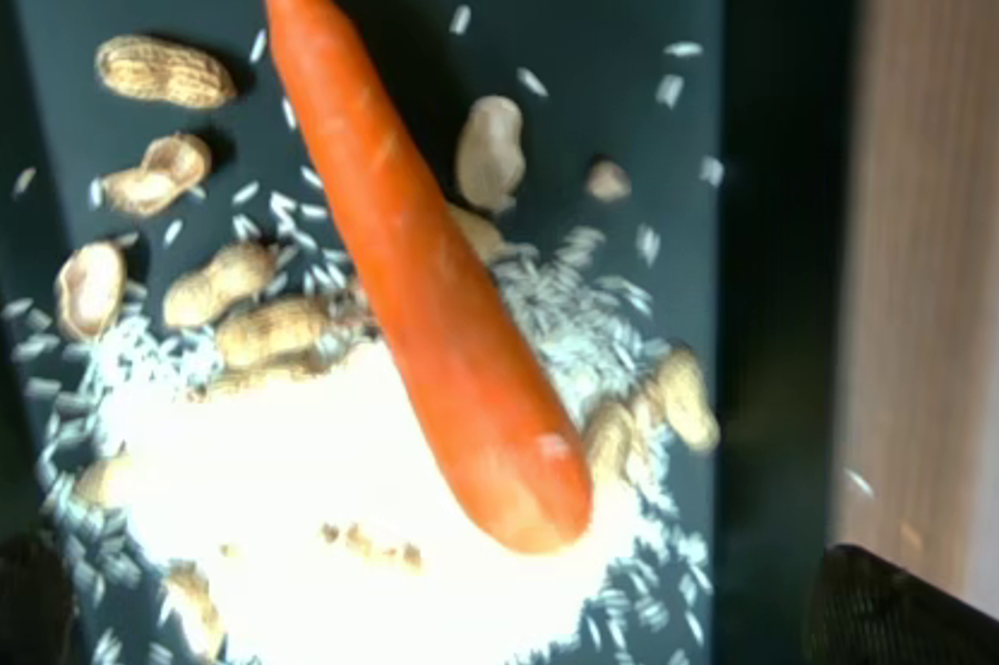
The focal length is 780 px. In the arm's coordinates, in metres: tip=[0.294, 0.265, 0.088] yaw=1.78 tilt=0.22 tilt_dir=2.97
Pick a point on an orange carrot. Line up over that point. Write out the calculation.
Orange carrot: pixel (491, 409)
Spot straight below the gripper: (410, 384)
Error right in the image ~ 0.016 m
Error up in the image ~ -0.005 m
Image right, in the arm's axes = (cos(yaw), sin(yaw)) = (cos(1.78), sin(1.78)) = (-0.208, 0.978)
Image up, in the arm's axes = (-sin(yaw), cos(yaw)) = (-0.978, -0.208)
Move = error right * image right + error up * image up = 0.016 * (-0.208, 0.978) + (-0.005) * (-0.978, -0.208) = (0.002, 0.017) m
Goal = tip + move = (0.294, 0.265) + (0.002, 0.017) = (0.296, 0.282) m
Distance to move = sqrt(0.002**2 + 0.017**2) = 0.017 m
Lined up before the move (within 0.02 m)? 0.017 < 0.02, so yes
